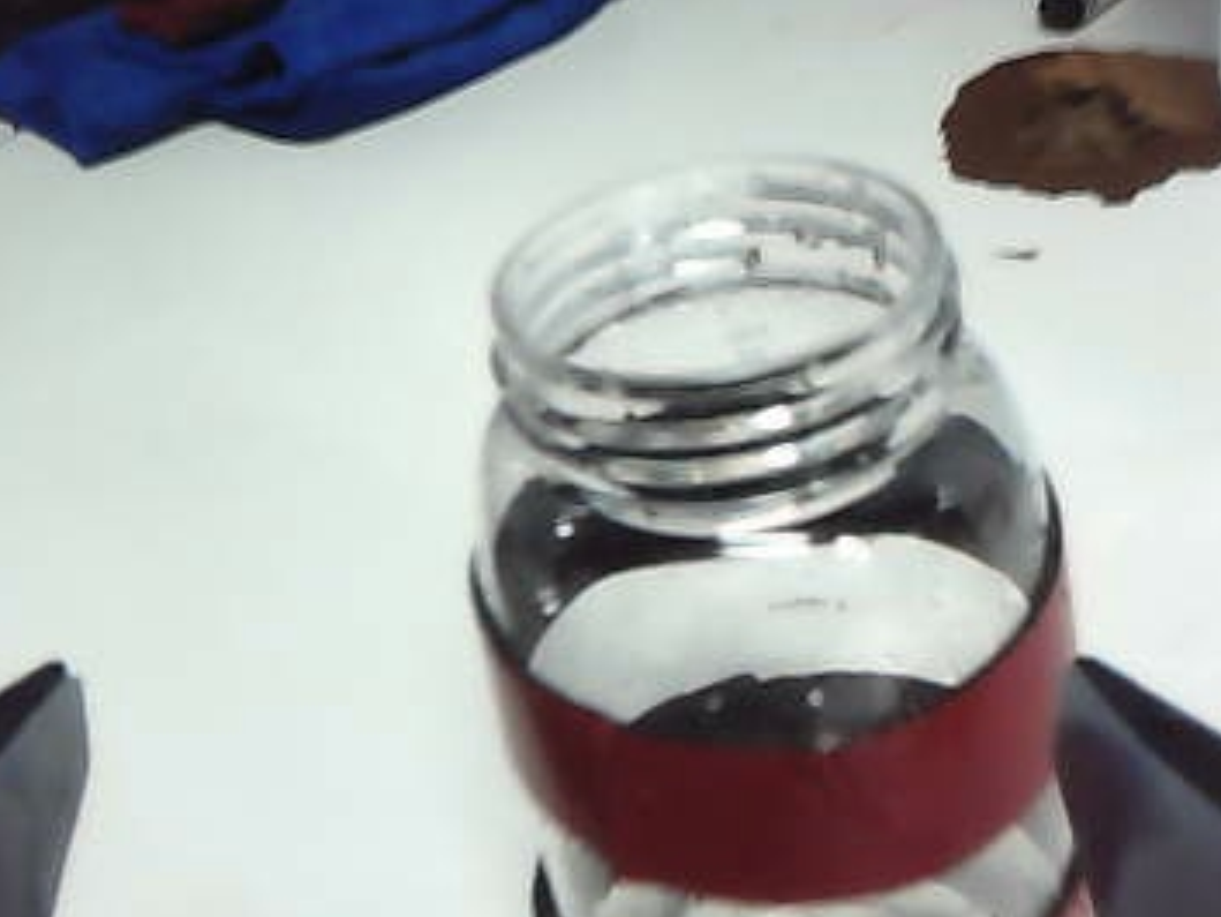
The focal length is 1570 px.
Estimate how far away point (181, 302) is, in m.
0.469
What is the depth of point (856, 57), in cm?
52.6
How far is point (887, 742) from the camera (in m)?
0.152
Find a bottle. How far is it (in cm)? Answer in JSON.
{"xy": [776, 617], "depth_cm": 15.1}
